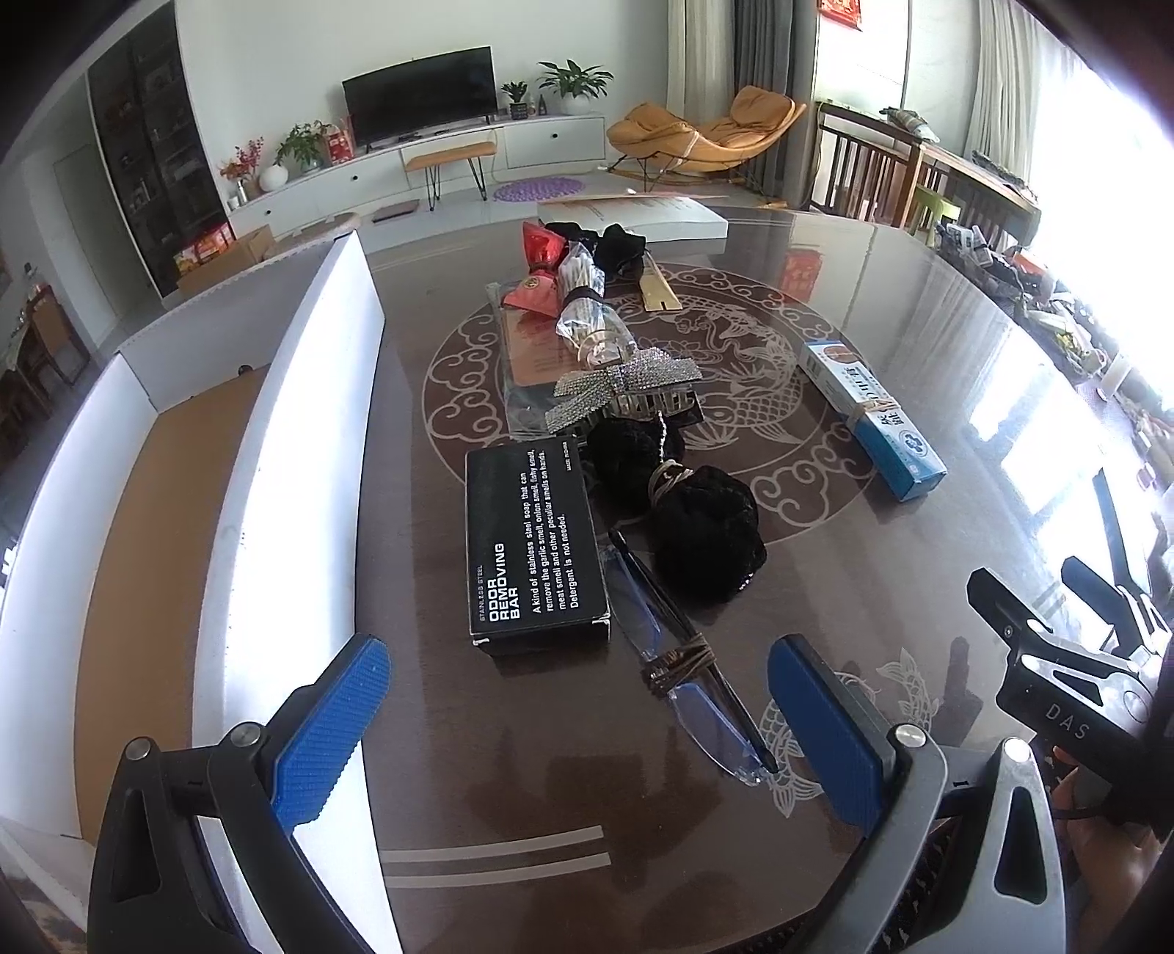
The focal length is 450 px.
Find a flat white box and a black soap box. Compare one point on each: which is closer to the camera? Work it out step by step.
Flat white box: at (631, 217), depth ≈ 44.7 cm
Black soap box: at (532, 540), depth ≈ 20.1 cm
Depths: 20.1 < 44.7
Closer to the camera: black soap box
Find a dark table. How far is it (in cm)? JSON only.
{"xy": [844, 309], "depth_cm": 37.5}
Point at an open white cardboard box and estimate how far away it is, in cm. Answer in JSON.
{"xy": [220, 470], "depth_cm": 28.6}
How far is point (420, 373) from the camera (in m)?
0.329
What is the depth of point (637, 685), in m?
0.195
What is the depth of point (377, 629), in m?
0.215
